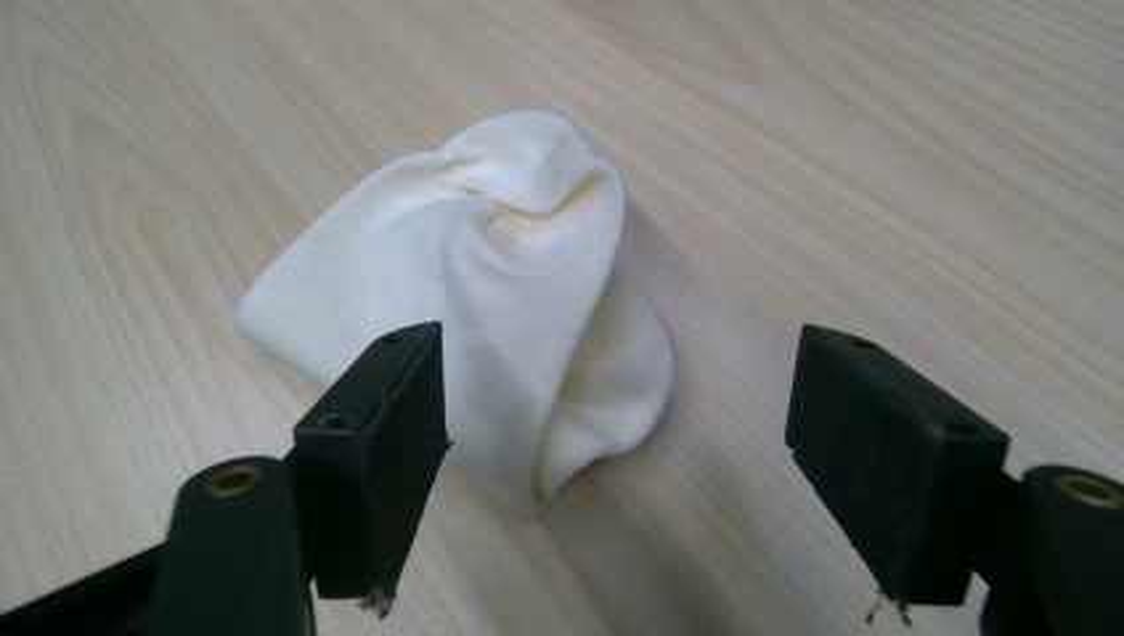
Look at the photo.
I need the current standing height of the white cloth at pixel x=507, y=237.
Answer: 1.2 inches
